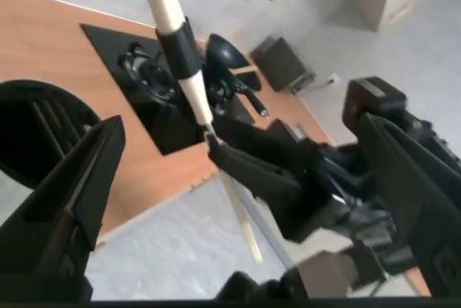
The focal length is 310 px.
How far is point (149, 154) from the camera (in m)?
0.737
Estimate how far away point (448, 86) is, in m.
1.678
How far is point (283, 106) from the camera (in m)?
1.676
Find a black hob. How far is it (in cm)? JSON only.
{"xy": [161, 109], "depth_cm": 85.0}
